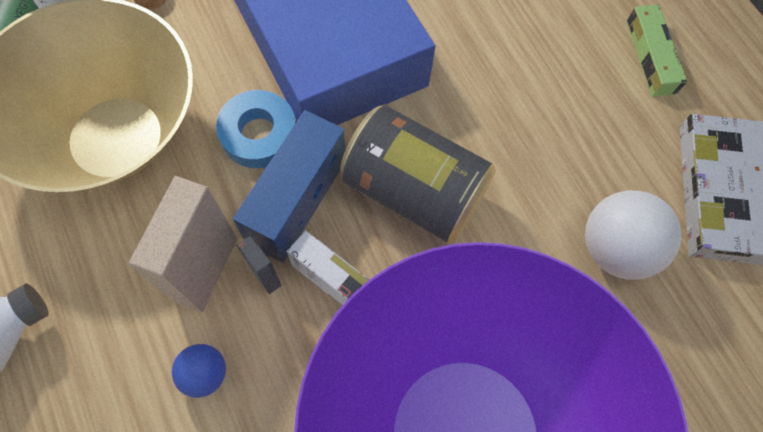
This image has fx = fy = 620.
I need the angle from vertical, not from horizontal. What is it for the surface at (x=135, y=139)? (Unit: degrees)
90 degrees.
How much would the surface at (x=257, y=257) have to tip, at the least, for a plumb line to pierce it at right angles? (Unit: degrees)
0 degrees.
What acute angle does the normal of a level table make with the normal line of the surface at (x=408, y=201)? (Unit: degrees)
62 degrees.
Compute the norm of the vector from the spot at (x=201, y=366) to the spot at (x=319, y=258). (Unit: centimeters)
11.7cm.
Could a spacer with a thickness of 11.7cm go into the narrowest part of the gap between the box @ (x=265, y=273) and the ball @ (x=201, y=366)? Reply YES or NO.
NO.
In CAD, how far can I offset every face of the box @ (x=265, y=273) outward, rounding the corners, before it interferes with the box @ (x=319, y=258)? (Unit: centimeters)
1.6cm.
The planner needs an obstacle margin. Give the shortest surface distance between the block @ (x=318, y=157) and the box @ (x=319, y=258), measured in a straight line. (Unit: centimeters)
0.7cm.
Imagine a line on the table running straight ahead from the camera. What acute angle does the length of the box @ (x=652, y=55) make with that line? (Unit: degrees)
11 degrees.
